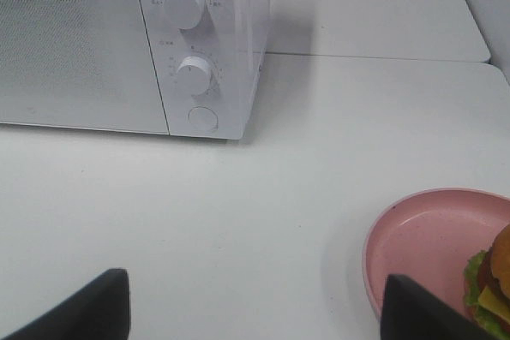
Would the horizontal pixel coordinate of the centre be larger than that of the pink plate at pixel 414,243? No
To slide the pink plate at pixel 414,243 toward the centre of the photo, which side of it should you push on, left or right? Right
Suppose someone nudged the burger at pixel 509,287 farther from the gripper. In the camera's view, would it shift right or left? Right
Which side of the image centre is crowded by the burger at pixel 509,287, left or right? Right
